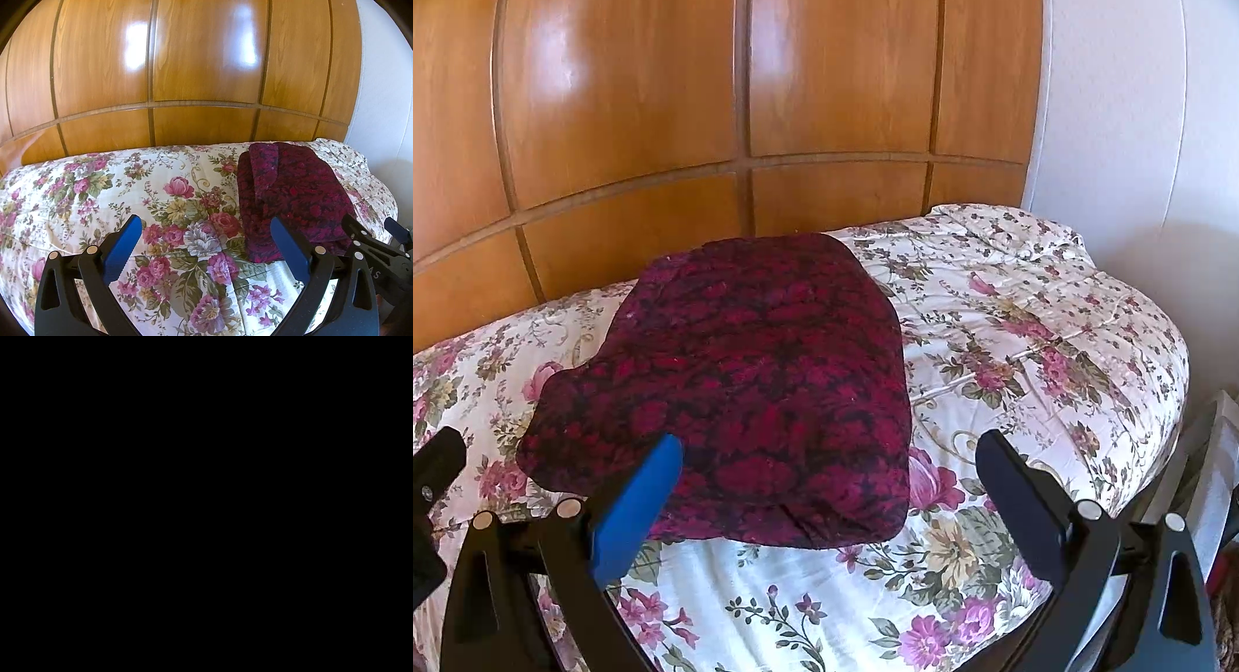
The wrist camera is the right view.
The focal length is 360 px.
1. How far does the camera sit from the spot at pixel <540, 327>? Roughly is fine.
The camera is 37 centimeters from the spot at pixel <540, 327>.
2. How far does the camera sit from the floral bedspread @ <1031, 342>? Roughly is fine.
The camera is 39 centimeters from the floral bedspread @ <1031, 342>.
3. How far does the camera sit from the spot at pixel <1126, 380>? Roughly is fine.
The camera is 33 centimeters from the spot at pixel <1126, 380>.
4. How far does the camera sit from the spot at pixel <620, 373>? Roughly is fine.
The camera is 16 centimeters from the spot at pixel <620, 373>.
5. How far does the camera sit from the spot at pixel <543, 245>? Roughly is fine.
The camera is 43 centimeters from the spot at pixel <543, 245>.
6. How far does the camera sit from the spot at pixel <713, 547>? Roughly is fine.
The camera is 20 centimeters from the spot at pixel <713, 547>.
